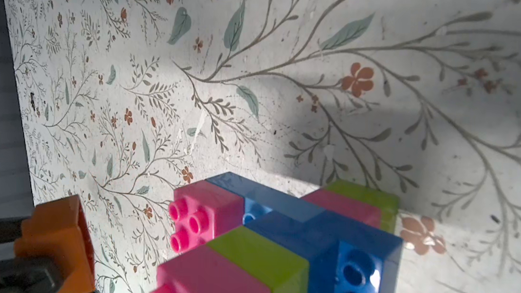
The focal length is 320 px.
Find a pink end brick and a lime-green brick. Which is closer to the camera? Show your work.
Pink end brick: at (204, 210), depth ~ 14.4 cm
Lime-green brick: at (279, 268), depth ~ 10.1 cm
Compare the depths: 10.1 < 14.4
Closer: lime-green brick
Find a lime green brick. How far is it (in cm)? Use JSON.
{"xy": [371, 196], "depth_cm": 15.5}
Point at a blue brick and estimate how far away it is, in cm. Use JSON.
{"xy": [264, 200], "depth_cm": 14.5}
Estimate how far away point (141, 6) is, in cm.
28.4
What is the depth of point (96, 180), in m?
0.426
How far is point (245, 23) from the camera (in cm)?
20.6
